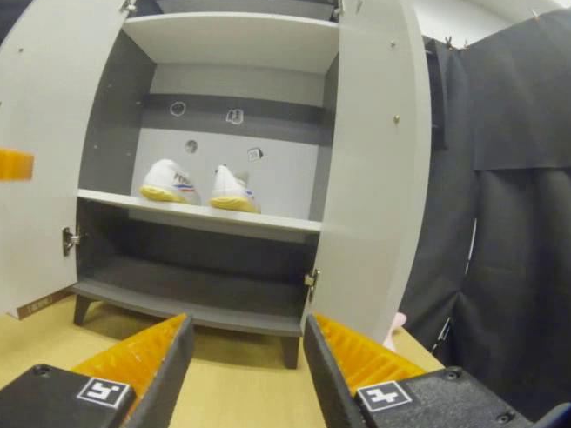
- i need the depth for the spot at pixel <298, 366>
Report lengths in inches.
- 19.1 in
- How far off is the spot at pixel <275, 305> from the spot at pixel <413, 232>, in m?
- 0.392 m
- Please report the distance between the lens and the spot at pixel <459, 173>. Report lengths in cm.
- 98.4 cm
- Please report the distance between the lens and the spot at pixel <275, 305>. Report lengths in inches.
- 20.6 in
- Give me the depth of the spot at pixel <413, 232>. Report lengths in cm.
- 20.1 cm
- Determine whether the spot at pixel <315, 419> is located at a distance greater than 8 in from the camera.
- Yep
